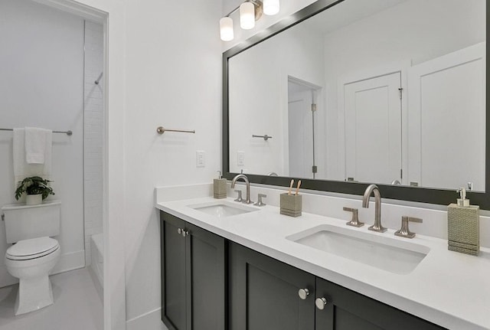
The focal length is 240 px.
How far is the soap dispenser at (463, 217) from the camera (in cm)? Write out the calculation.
Edge pixels: (463, 187), (463, 253)
Actual size ~ 21.5 cm
Apparent size = 253 - 187 = 66 px
Depth = focal length * actual size / apparent size = 240 * 21.5 / 66 = 78.2 cm
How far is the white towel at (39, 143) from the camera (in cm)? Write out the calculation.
Edge pixels: (38, 127), (38, 164)
Actual size ~ 35.0 cm
Apparent size = 164 - 127 = 37 px
Depth = focal length * actual size / apparent size = 240 * 35.0 / 37 = 227.0 cm
